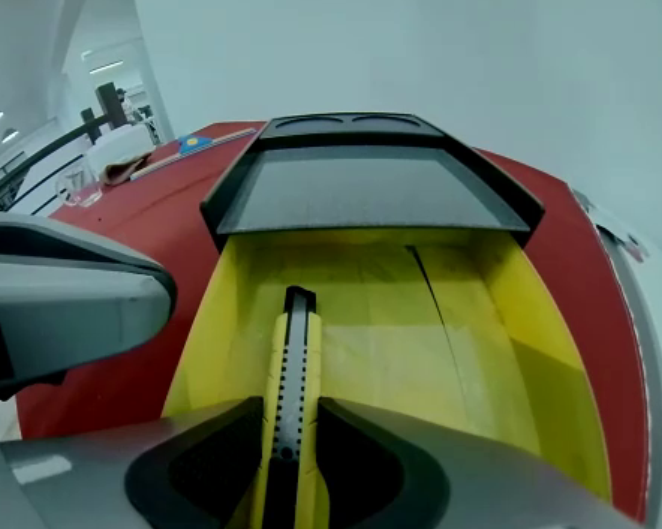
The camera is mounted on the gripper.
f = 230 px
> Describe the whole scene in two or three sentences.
A gripper is holding a utility knife over an open container. Around the container are a few other items, including a clear glass mug and a brown cloth. Pale walls and part of a bright room are visible in the background.
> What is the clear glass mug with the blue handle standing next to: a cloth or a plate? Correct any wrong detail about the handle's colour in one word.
Clear
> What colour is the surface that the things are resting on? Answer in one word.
Red
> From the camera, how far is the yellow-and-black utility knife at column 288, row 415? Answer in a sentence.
In camera coordinates, the yellow-and-black utility knife at column 288, row 415 has a depth of 9.4cm.
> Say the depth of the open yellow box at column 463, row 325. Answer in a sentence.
In this image, the depth of the open yellow box at column 463, row 325 is roughly 14.1cm.
